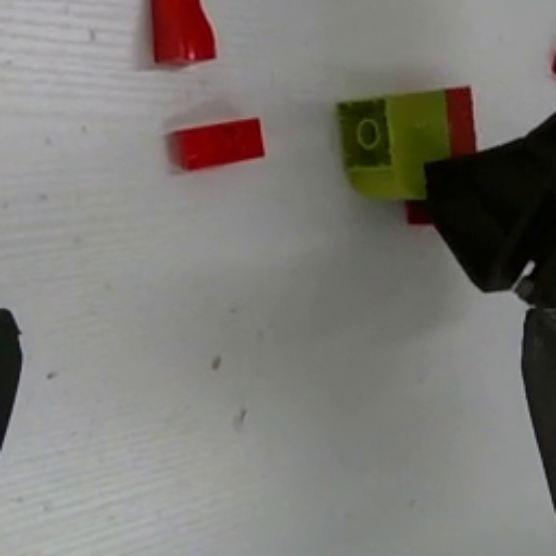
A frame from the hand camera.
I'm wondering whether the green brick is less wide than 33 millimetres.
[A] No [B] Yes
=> A
